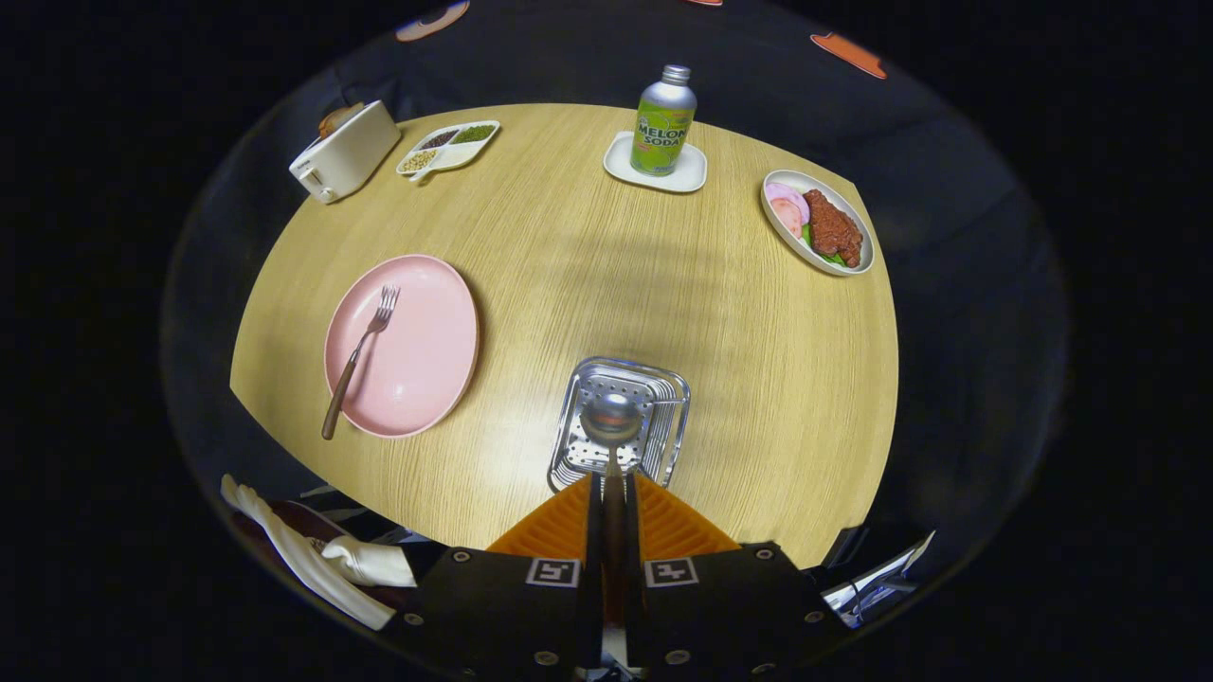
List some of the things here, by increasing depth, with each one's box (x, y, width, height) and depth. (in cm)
pink plate: [324, 254, 154, 185], 26.0 cm
fork: [321, 285, 78, 155], 26.6 cm
brown meat: [804, 188, 58, 80], 30.3 cm
white divided dish: [396, 120, 104, 55], 31.6 cm
white divided dish: [603, 131, 104, 62], 33.9 cm

